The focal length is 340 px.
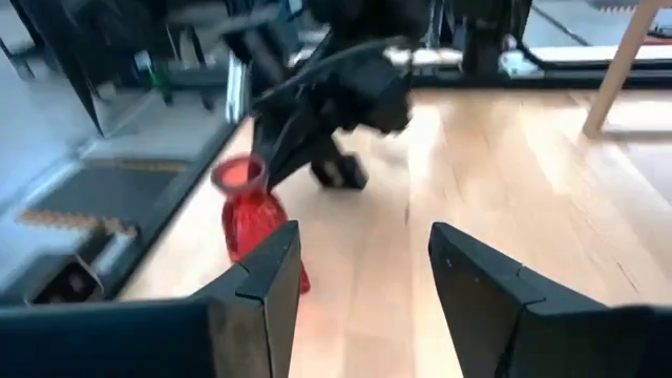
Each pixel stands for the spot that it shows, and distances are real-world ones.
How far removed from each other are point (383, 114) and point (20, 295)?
27.6cm

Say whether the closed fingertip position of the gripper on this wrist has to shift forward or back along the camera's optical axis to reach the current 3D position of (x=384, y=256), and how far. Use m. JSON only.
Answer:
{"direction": "forward", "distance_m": 0.178}

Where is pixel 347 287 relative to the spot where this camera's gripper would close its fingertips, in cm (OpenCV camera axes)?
(-0.1, 6.0, 15.6)

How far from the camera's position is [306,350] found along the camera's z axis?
0.753 feet

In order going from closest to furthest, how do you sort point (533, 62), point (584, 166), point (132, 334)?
point (132, 334) → point (584, 166) → point (533, 62)

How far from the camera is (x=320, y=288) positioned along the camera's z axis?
26.7 cm

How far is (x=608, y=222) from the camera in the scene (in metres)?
0.298

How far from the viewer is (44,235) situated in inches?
58.48

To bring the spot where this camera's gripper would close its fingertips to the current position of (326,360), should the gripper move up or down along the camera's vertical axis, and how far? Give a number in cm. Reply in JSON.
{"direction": "down", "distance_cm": 9.6}

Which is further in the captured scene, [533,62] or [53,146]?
[53,146]

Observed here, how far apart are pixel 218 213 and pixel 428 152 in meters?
0.245

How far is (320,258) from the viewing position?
29.0cm

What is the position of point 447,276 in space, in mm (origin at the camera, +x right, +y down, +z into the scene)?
(31, 24, 92)

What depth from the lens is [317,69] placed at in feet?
0.875

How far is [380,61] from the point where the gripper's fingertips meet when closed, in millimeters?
203

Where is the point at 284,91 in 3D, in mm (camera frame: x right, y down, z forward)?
(-38, -72, 260)

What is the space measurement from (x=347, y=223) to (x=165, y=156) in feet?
6.189

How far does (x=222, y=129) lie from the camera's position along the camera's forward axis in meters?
0.482

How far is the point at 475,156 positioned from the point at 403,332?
0.234 metres

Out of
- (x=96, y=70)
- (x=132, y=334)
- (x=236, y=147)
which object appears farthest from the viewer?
(x=96, y=70)

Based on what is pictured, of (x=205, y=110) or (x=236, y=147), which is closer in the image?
(x=236, y=147)

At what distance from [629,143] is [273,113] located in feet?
1.321

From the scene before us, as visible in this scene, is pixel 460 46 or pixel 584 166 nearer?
pixel 584 166

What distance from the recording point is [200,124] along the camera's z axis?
2.216 metres

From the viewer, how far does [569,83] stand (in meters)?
0.500

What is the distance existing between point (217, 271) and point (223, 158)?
18.3 centimetres

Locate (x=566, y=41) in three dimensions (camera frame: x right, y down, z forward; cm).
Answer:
(200.3, -124.9, 290.6)
